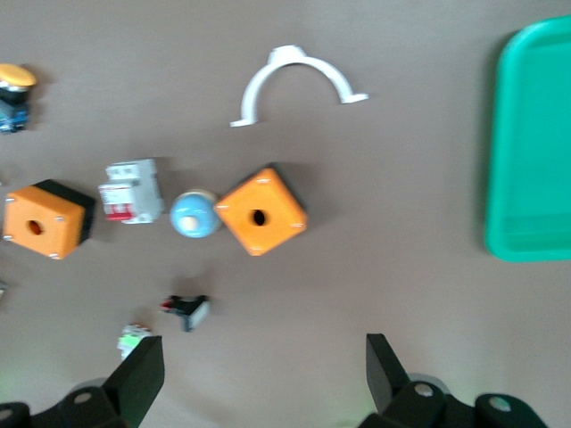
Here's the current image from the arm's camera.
**If you cut the photo in half but wanted to keep the breaker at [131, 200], which half would you keep, right or left?**
left

**Is the right half of the image free of the breaker?**
yes

